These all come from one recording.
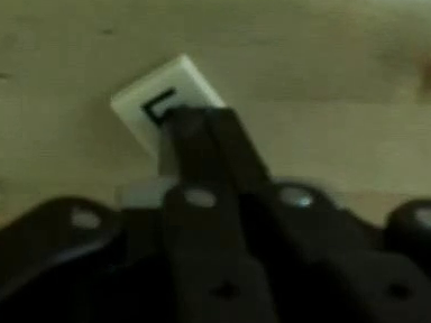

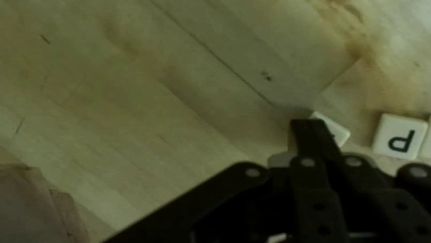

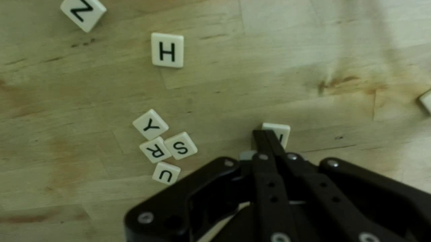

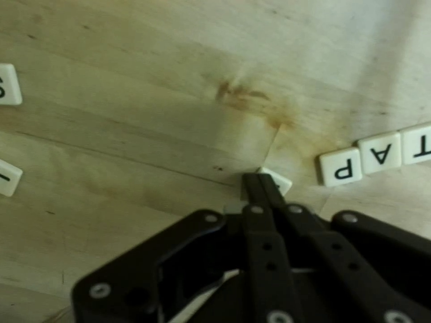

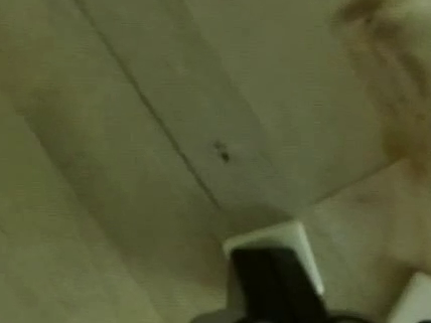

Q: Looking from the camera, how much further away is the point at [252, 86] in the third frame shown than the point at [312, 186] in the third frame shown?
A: Estimated 62 mm.
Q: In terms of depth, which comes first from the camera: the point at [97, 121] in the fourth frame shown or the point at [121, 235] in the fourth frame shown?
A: Pretty sure it's the point at [97, 121] in the fourth frame shown.
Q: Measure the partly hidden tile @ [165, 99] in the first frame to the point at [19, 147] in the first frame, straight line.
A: Roughly 35 mm.
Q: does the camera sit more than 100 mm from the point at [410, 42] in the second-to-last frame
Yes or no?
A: yes
